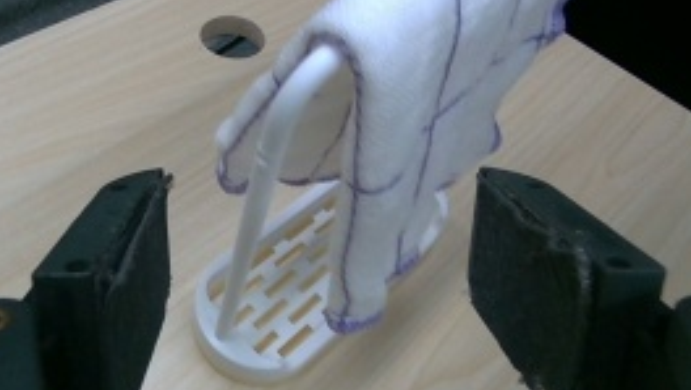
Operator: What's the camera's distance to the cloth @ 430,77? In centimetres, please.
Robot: Around 16.0 cm.
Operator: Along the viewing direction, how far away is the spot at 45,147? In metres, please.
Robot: Looks like 0.322 m.
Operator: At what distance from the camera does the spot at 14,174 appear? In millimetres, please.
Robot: Approximately 306 mm.
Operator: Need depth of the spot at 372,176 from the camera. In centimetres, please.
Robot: The depth is 16.3 cm.
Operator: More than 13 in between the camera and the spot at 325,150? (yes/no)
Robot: No.
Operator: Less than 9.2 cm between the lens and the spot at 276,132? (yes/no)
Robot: No.
